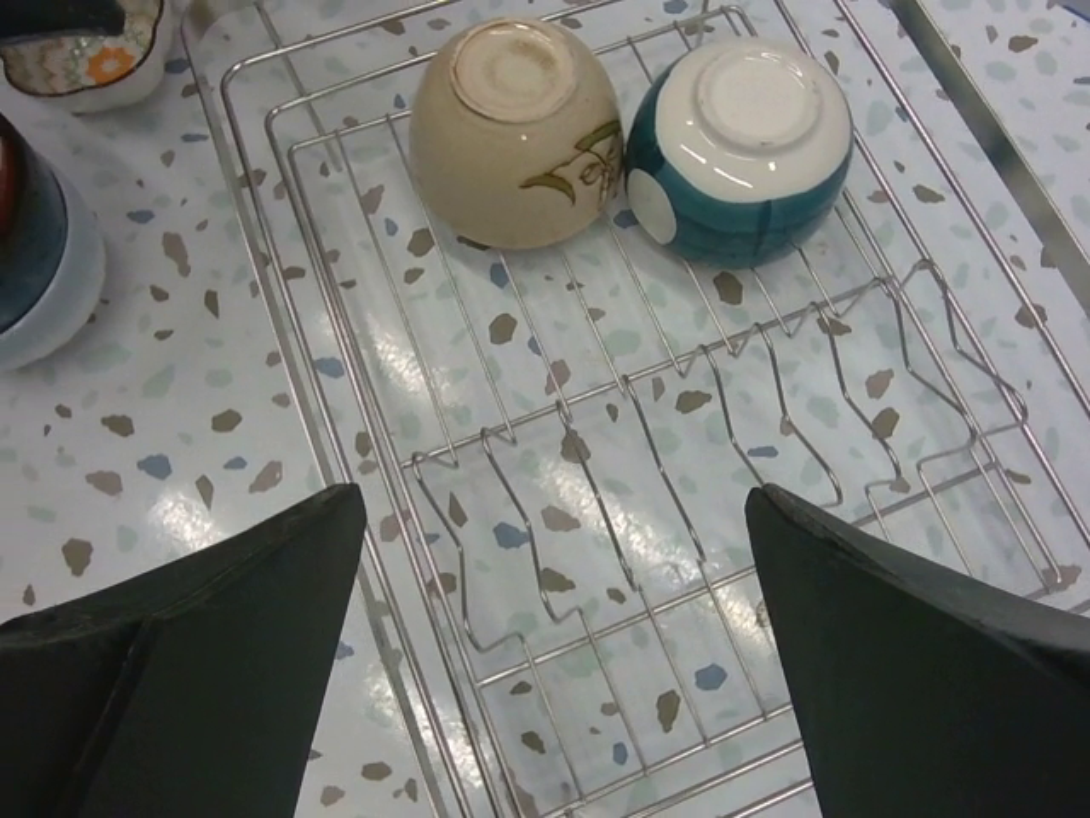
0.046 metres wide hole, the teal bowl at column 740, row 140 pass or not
No
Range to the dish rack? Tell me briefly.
It's roughly 0.360 metres from the lens.
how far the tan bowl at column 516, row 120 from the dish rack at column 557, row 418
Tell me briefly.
Looks like 0.148 metres.
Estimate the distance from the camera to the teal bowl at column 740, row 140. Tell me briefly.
Close to 0.299 metres.
